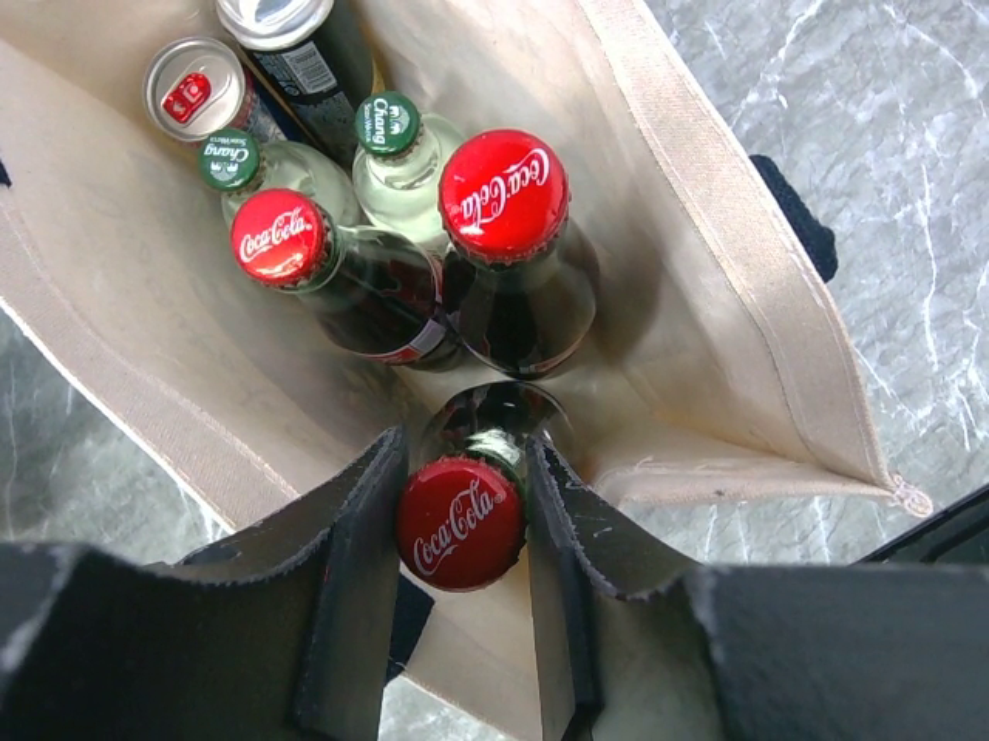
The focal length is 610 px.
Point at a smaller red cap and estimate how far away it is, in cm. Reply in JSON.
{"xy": [280, 227], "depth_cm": 16.5}
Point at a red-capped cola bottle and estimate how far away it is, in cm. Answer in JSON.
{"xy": [489, 181], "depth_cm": 12.2}
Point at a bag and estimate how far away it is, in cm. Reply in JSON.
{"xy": [713, 386], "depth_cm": 22.6}
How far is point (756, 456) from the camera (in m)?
0.20
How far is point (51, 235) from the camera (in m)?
0.19
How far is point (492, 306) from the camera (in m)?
0.19
